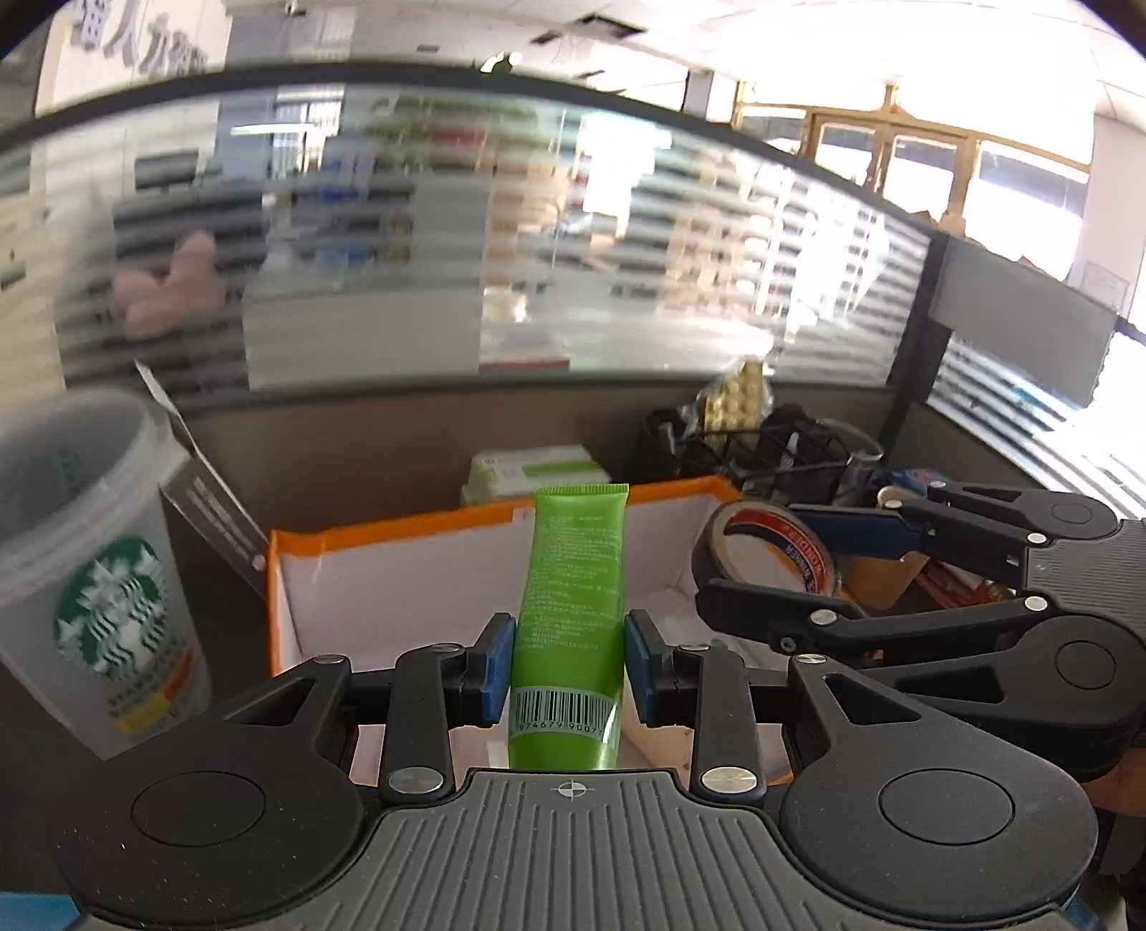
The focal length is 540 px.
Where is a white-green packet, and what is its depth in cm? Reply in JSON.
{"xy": [533, 466], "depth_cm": 40.4}
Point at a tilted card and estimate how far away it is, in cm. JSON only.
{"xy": [207, 495], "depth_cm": 23.4}
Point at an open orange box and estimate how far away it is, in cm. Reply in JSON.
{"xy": [401, 533], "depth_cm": 27.3}
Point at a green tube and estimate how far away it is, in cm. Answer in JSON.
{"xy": [574, 594], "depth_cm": 15.4}
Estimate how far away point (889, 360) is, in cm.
57.0
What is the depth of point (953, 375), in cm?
53.6
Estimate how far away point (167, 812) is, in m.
0.041
